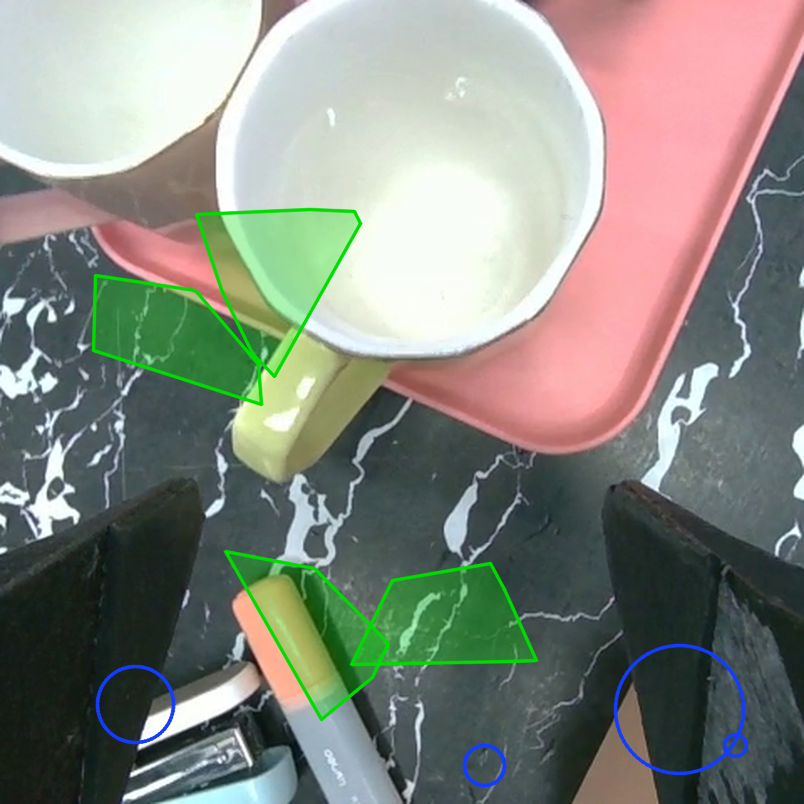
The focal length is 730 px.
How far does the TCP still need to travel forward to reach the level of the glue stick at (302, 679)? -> 0.9 cm
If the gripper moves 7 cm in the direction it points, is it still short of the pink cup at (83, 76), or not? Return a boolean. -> true
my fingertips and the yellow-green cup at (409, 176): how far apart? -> 7.3 cm
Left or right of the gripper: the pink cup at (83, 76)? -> left
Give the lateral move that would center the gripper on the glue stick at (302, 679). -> 3.9 cm left
